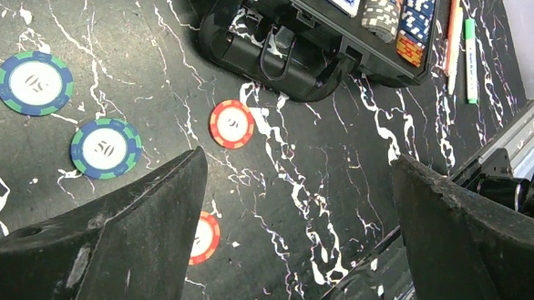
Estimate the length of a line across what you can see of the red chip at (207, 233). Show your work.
Actual span ≈ 3.5 cm
Endpoints: (201, 261), (212, 215)
Span in the image = √((212 - 201)² + (261 - 215)²) = 47 px
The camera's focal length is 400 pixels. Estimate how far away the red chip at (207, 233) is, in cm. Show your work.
Depth = focal length · actual span / span in the image = 400 · 3.5 / 47 = 29.8 cm
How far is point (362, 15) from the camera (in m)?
0.36
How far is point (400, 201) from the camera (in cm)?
13.8
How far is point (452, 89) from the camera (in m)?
0.53
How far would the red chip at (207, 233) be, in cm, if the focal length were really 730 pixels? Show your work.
Depth = focal length · actual span / span in the image = 730 · 3.5 / 47 = 54.4 cm
